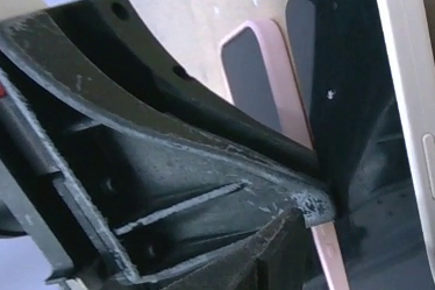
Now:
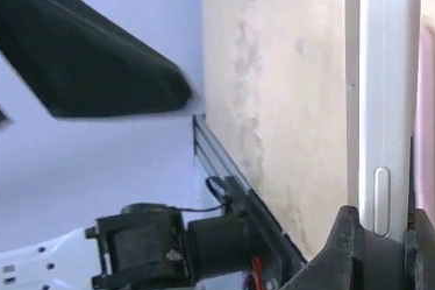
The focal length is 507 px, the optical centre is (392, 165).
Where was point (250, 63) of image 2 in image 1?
hidden
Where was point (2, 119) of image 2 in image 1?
moved
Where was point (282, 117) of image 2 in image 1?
hidden
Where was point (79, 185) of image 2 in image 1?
hidden
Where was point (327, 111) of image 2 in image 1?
hidden
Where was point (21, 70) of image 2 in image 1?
moved
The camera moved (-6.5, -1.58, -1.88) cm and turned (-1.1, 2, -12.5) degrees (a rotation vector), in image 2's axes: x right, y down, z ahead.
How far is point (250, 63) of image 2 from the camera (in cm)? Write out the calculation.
Match in image 1: hidden, so can't triangulate
Depth by eye ≈ 50.9 cm
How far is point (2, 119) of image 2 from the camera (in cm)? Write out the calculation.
Match in image 1: it moved, so can't triangulate
Depth by eye ≈ 18.5 cm
